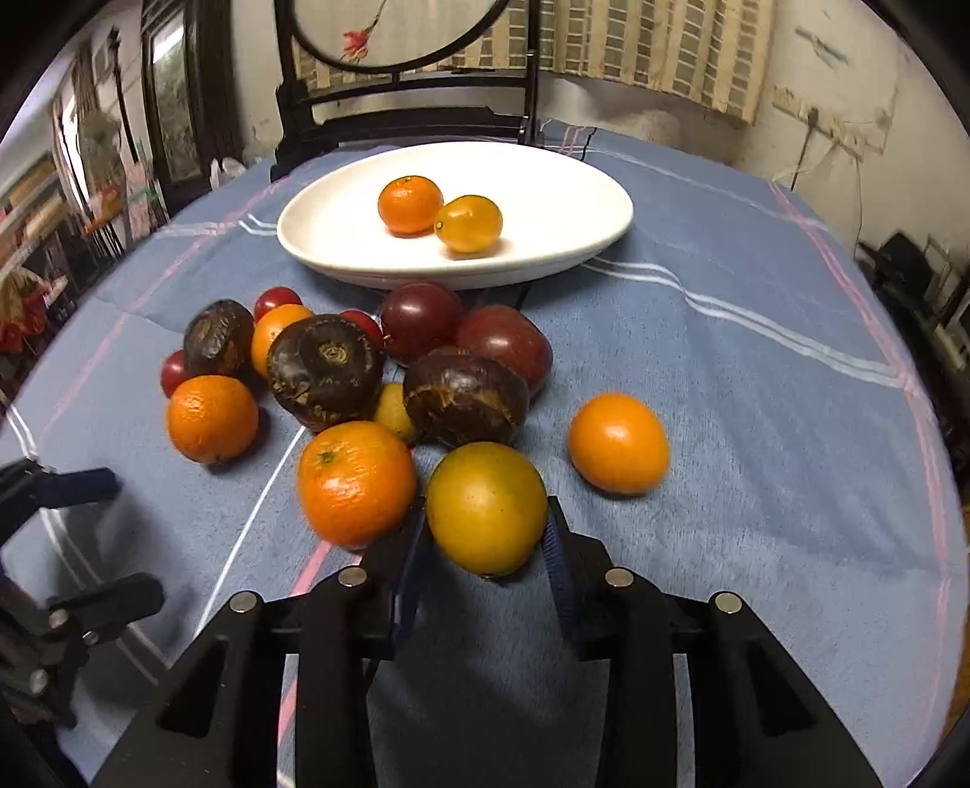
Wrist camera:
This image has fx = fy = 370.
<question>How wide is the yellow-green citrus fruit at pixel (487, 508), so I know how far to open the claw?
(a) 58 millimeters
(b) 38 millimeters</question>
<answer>(b) 38 millimeters</answer>
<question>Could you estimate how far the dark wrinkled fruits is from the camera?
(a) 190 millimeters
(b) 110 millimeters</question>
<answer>(b) 110 millimeters</answer>
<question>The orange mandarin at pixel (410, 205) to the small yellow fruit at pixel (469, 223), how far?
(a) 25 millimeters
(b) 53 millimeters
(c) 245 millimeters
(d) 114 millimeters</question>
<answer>(b) 53 millimeters</answer>
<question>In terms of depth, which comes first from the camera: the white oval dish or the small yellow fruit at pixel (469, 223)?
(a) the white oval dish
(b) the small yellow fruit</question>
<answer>(b) the small yellow fruit</answer>
